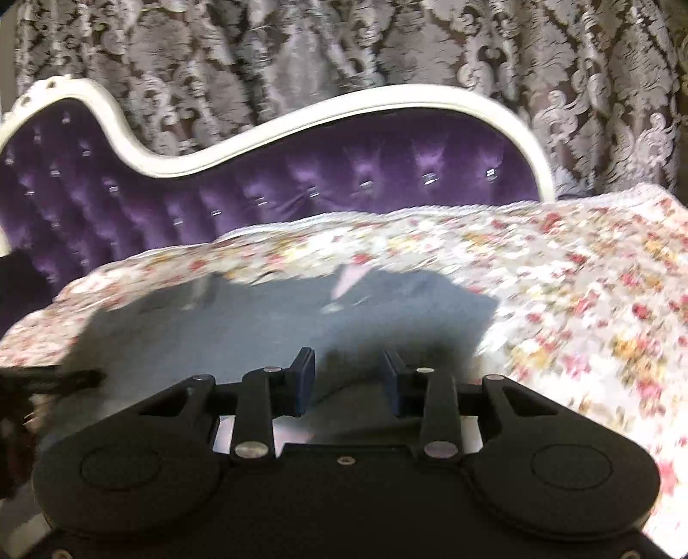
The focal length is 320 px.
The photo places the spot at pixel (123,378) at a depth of 235 millimeters.
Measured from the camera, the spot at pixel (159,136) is 513 millimeters away.
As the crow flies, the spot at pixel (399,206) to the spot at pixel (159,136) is 489 millimeters.
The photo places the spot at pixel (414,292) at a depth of 262 millimeters.
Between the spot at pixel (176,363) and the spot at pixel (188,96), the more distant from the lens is the spot at pixel (188,96).
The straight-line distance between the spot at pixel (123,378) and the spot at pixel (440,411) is 289 millimeters.
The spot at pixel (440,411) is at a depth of 71 millimeters.
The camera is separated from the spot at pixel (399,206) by 466 millimeters.
